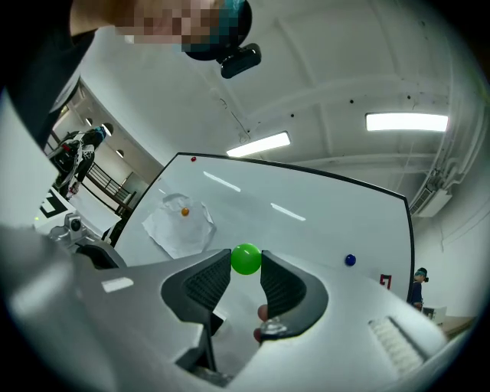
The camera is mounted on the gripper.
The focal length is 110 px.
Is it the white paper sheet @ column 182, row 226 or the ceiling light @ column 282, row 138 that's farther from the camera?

ceiling light

